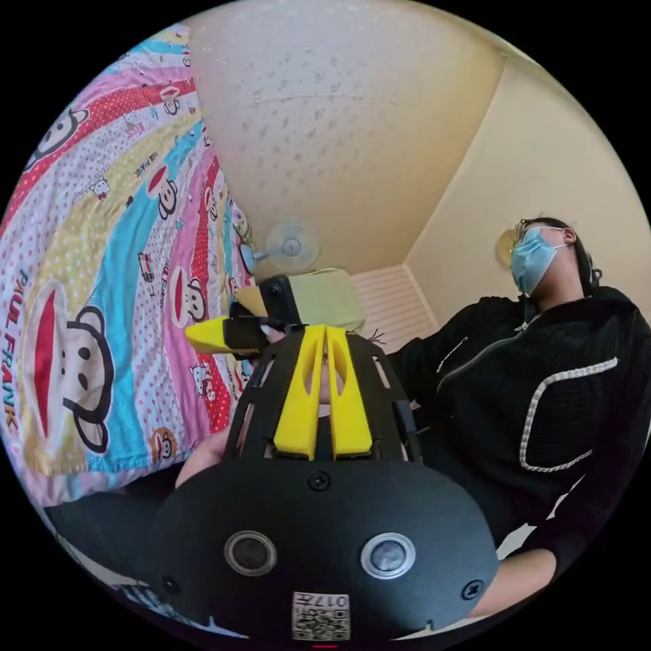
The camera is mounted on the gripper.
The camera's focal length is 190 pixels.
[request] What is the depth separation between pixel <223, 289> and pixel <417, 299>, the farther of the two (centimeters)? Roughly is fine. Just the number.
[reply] 231
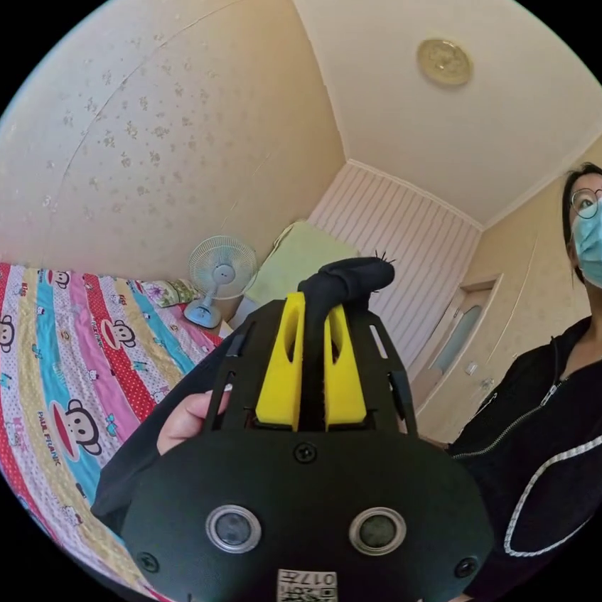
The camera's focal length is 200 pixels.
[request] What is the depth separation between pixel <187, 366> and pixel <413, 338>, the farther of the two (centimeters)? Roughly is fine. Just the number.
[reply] 170
